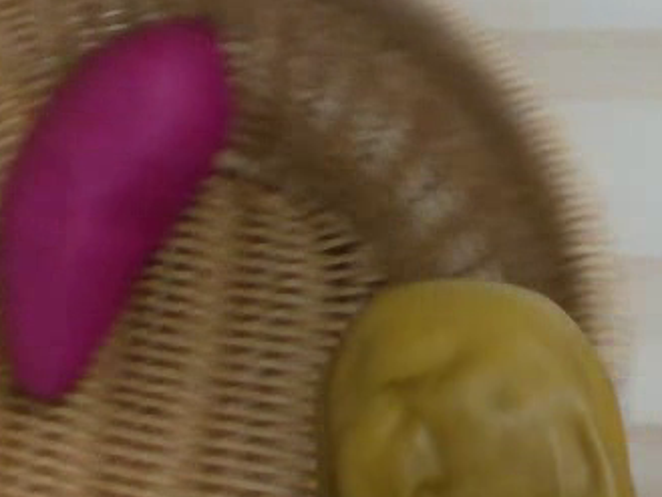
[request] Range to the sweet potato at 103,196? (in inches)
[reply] Roughly 13.1 in
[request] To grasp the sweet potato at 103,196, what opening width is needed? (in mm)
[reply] Roughly 47 mm
